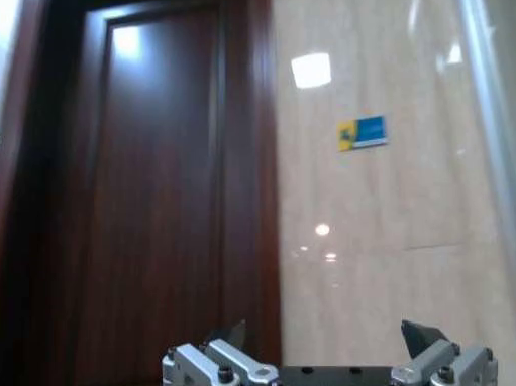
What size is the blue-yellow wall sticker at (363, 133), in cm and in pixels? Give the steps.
True size ≈ 11.3 cm
Endpoints: (339, 137), (384, 130)
Apparent size = √((384 − 339)² + (137 − 130)²) = 46 px
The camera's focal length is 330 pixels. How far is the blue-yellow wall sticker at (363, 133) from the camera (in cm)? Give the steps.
Depth = focal length × true size ÷ apparent size = 330 × 11.3 ÷ 46 = 81.1 cm
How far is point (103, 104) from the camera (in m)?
1.032
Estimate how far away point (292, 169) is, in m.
0.811
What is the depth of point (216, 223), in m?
0.893
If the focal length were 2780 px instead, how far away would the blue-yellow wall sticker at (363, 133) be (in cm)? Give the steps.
Depth = focal length × true size ÷ apparent size = 2780 × 11.3 ÷ 46 = 682.9 cm
